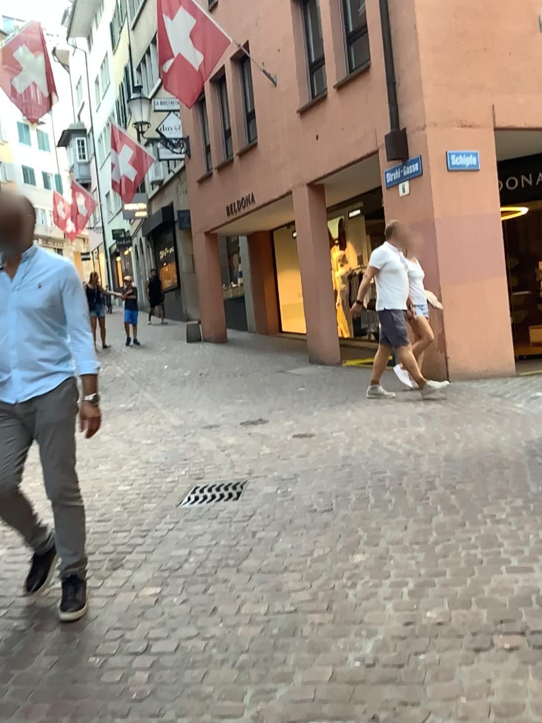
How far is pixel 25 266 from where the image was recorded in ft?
11.3

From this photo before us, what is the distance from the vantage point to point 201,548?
397cm

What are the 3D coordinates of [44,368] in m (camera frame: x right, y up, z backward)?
(-0.97, -0.03, -3.39)

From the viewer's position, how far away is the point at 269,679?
8.64 feet

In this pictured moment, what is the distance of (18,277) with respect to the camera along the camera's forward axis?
3.41 metres

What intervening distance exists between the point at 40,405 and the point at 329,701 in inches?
67.4

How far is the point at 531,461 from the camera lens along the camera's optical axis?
4.89 meters

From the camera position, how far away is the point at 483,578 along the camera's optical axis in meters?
3.22

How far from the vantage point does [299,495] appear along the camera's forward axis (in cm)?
470

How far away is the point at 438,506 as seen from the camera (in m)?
4.21

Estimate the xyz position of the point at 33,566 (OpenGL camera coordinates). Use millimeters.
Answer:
(-1092, -940, -3652)

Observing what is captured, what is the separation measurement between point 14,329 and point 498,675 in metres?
2.27

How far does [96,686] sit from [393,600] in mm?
1146

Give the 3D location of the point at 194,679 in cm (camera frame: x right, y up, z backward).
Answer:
(-26, -106, -269)

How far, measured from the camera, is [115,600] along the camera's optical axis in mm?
3436
